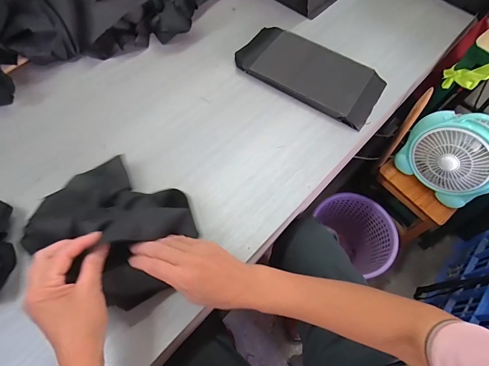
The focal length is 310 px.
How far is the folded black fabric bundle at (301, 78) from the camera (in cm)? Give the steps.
Endpoints: (249, 41), (374, 105)
Actual span: about 29.3 cm
Span in pixels = sqrt((374 - 249)^2 + (105 - 41)^2) = 140 px
Distance = focal length * actual span / span in pixels = 310 * 29.3 / 140 = 64.9 cm
